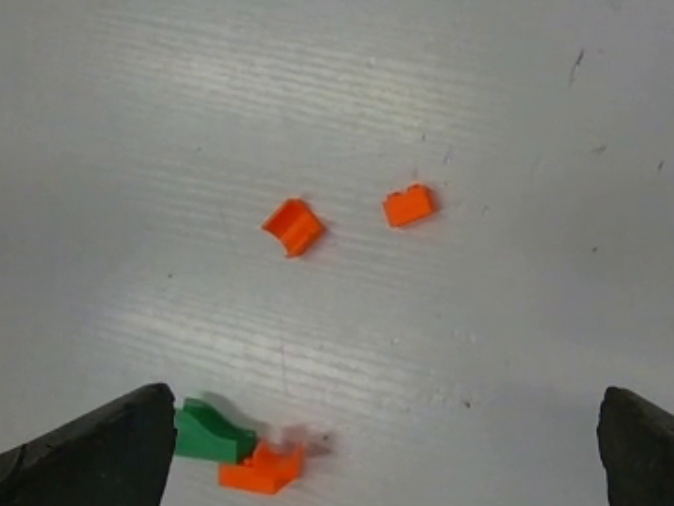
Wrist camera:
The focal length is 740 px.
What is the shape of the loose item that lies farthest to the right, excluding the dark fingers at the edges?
A small rectangular block
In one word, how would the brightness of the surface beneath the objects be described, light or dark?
Light
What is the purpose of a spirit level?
A spirit level is used to check whether a surface is perfectly horizontal or vertical.
Need depth of the green lego at [214, 433] from the camera. (Unit: m) A rough figure will do. Number only.
0.29
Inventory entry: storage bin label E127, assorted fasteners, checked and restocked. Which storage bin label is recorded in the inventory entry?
E127
Can you tell if the spot at [163, 180] is closer to the camera than the spot at [620, 165]? (Y/N)
N
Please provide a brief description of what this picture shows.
Several small orange and green plastic building bricks lie on a pale, scuffed surface between two dark gripper fingers.
